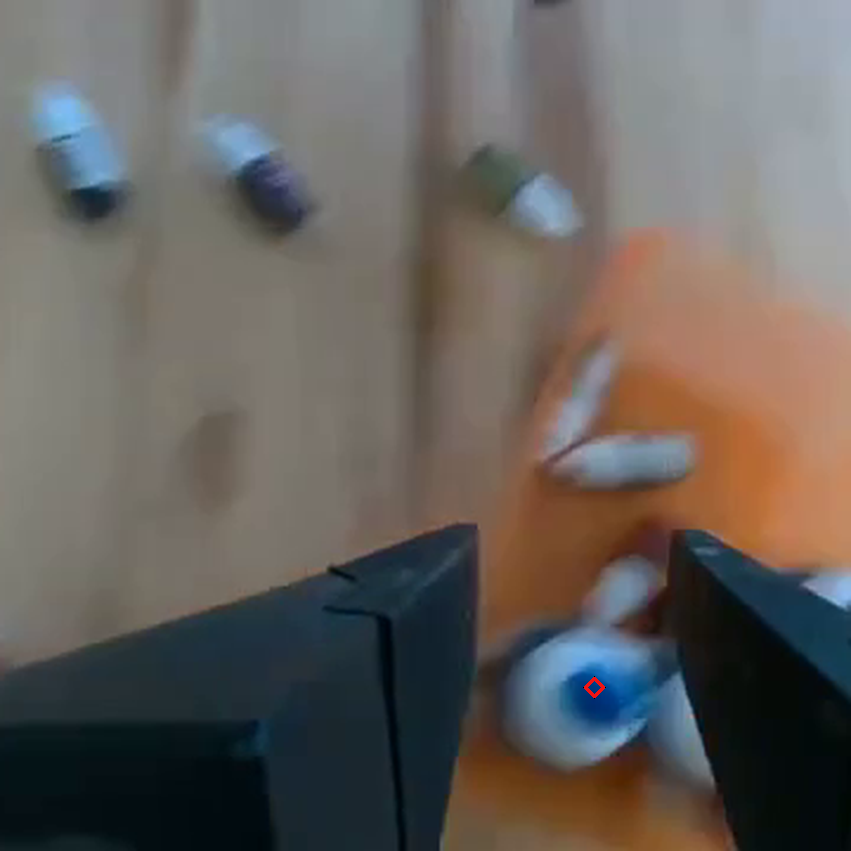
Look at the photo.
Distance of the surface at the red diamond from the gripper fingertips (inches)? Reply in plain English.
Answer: It's 2.9 in.
